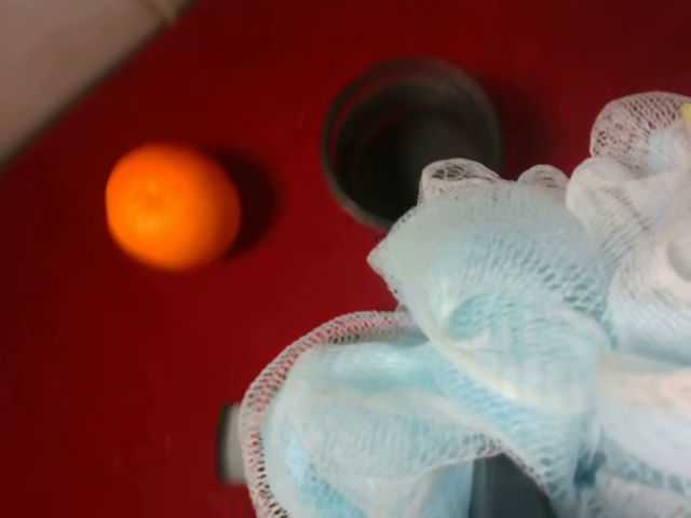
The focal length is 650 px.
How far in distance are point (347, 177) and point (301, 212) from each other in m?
0.064

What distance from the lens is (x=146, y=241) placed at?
1.190 feet

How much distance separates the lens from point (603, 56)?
0.396m

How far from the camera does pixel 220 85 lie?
1.410ft

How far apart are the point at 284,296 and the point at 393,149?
113 millimetres

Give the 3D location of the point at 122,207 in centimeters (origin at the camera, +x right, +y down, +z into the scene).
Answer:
(-12.5, -3.0, 36.0)

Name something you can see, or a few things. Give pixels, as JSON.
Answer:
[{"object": "pouf", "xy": [486, 357]}]

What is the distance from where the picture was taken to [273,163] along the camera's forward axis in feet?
1.377

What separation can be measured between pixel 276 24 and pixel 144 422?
10.59 inches

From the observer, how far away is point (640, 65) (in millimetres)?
392

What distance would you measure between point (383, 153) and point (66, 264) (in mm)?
221

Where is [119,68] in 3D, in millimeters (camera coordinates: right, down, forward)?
(-155, -129, 441)

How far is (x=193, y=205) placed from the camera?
361mm

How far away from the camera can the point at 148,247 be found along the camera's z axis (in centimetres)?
36.5

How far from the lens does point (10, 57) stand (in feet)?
1.343
